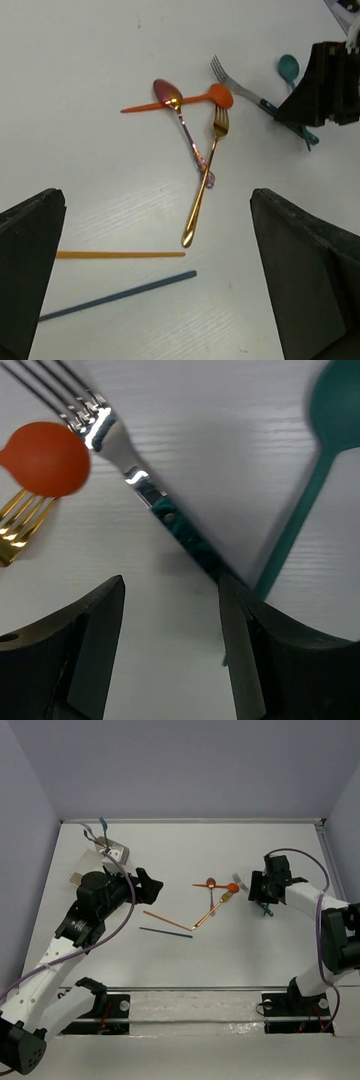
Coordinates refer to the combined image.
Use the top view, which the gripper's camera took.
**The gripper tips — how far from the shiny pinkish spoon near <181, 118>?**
It's 32.6 cm.

